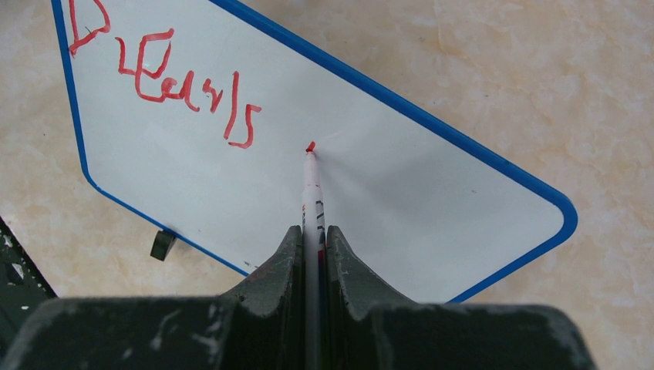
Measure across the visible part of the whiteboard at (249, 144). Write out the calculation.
True span: about 30.4 cm
Endpoints: (58, 32), (489, 284)
Span in pixels = sqrt((489 - 58)^2 + (284 - 32)^2) = 499 px
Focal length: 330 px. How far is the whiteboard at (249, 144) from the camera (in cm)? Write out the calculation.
Depth = focal length * true span / span in pixels = 330 * 30.4 / 499 = 20.1 cm
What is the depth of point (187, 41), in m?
0.170
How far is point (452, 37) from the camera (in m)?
0.338
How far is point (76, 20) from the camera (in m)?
0.183
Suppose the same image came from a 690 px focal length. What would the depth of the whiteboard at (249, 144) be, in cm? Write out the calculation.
Depth = focal length * true span / span in pixels = 690 * 30.4 / 499 = 42.0 cm
